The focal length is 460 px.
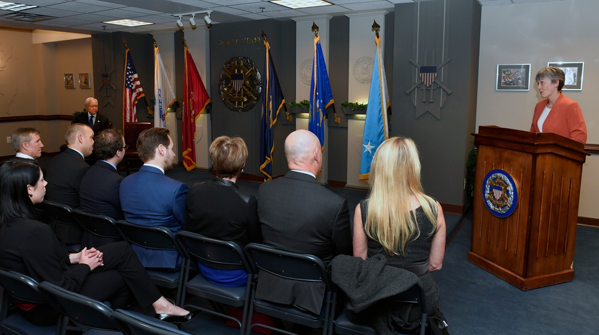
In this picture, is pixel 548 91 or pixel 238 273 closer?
pixel 238 273

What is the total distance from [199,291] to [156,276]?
377 mm

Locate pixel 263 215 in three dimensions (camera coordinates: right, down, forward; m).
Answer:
(-0.20, 0.26, 2.49)

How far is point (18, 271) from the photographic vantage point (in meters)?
2.22

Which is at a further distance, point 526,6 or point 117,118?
point 117,118

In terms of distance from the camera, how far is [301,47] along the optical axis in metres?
7.41

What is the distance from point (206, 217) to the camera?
2.59 metres

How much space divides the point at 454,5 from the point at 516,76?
1225 millimetres

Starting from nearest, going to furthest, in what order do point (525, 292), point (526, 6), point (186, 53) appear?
point (525, 292)
point (526, 6)
point (186, 53)

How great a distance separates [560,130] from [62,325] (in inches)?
166

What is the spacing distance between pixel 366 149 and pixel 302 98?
5.86 ft

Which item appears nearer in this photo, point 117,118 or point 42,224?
point 42,224

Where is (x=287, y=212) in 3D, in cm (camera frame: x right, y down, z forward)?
(-6, 23, 238)

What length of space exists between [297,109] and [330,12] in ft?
5.21

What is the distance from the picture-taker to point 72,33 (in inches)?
378

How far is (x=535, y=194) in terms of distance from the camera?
11.3 feet

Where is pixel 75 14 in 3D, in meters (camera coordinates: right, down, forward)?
(-3.45, -2.37, 7.01)

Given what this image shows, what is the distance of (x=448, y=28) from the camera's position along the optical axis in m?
5.64

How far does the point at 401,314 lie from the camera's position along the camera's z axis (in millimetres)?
2113

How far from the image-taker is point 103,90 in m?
9.70

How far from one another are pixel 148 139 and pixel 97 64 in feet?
25.3

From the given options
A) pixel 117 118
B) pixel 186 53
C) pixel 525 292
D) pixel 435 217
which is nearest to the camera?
pixel 435 217

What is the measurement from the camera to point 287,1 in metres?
6.10
